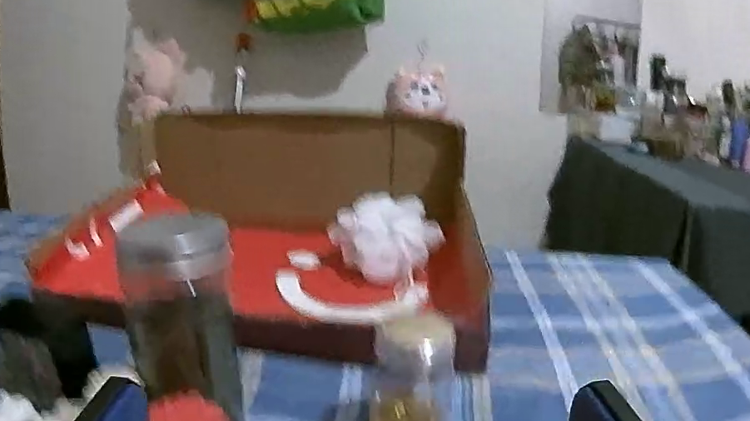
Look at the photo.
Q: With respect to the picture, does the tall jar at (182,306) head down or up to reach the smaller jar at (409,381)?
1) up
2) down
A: 2
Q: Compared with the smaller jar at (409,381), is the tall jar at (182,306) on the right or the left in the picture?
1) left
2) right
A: 1
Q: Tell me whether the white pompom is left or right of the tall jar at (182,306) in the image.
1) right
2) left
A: 1
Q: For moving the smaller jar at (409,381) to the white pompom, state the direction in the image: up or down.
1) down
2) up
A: 2
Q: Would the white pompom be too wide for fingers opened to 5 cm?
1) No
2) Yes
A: 2
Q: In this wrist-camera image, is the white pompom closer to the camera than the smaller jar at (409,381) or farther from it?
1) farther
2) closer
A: 1
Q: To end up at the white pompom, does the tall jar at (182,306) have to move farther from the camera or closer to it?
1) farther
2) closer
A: 1
